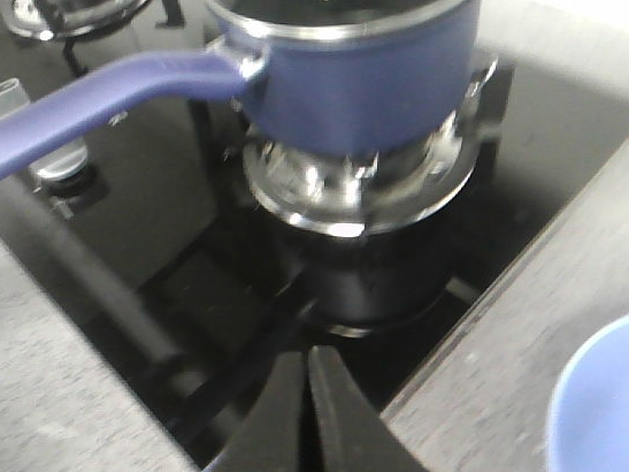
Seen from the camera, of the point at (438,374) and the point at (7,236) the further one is the point at (7,236).
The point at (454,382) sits 0.318 metres from the camera.
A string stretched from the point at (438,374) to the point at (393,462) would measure 0.260 metres.
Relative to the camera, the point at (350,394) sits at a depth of 0.093 metres.
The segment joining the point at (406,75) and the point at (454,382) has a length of 0.172 metres.
